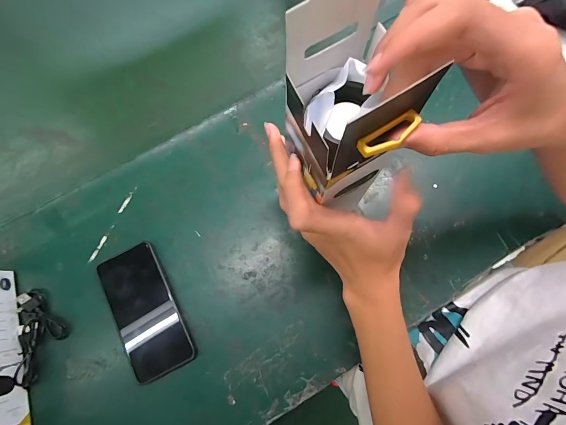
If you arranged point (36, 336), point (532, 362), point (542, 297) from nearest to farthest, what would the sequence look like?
point (532, 362) < point (542, 297) < point (36, 336)

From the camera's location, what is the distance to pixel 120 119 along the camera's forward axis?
468 millimetres

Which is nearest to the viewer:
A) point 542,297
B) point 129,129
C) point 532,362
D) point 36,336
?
point 532,362

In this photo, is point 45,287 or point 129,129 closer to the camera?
point 45,287

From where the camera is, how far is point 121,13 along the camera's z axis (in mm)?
602

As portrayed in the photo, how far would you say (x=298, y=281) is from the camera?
39.4 centimetres

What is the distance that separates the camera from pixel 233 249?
1.342 feet

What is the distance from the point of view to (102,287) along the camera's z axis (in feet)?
1.27

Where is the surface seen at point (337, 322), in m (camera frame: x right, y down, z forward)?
(0.070, 0.143, 0.386)

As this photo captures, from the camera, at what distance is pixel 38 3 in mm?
596

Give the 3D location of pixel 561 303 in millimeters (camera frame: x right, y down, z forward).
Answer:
(292, 96, 313)

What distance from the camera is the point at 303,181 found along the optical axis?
9.17 inches

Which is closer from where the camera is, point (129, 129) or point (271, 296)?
point (271, 296)

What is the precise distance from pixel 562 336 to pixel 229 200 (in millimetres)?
375

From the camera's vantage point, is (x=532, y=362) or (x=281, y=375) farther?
(x=281, y=375)

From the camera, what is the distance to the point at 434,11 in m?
0.16

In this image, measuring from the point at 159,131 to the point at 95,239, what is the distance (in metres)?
0.18

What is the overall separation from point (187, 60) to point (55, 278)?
0.37 metres

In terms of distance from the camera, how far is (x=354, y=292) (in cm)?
30.5

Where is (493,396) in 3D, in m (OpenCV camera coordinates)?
(0.178, 0.155, 0.248)

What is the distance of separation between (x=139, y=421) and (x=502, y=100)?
0.47 meters

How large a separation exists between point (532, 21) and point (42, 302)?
0.55m

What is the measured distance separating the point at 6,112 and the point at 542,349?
30.83 inches
